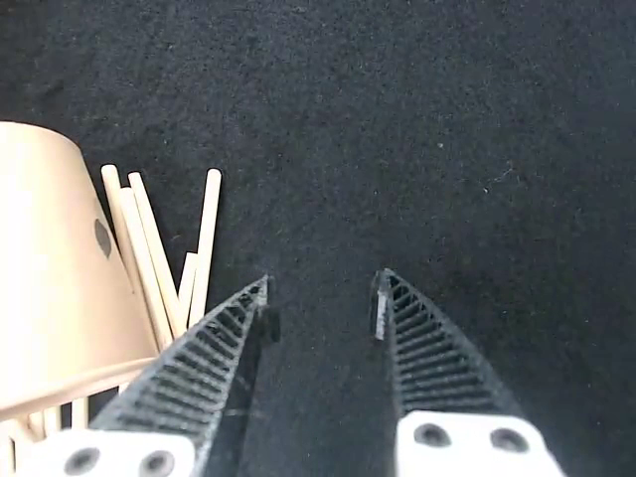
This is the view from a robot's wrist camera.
**The surface at (47, 393) vs the surface at (397, 201), which is nearer the lens?**
surface at (47, 393)

**What is the distance between the surface at (304, 325) and the surface at (271, 168), measured point to point (inches)? Round it. Number only.**
3

**What's the as-the-crow-flies distance from the surface at (313, 109) to the surface at (426, 214) (inches)? Round it. Number only.**
3

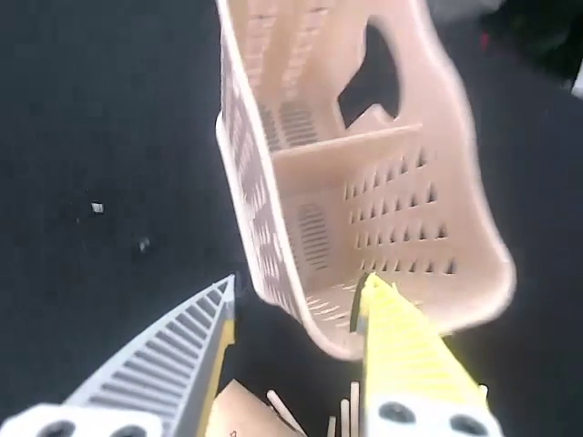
**What is the distance between the surface at (18, 179) and the surface at (285, 69), measured point to point (inches)? Round it. Number only.**
7

**What's the as-the-crow-flies distance from the surface at (171, 40) to the surface at (140, 220) (inches)? Round it. Number only.**
5

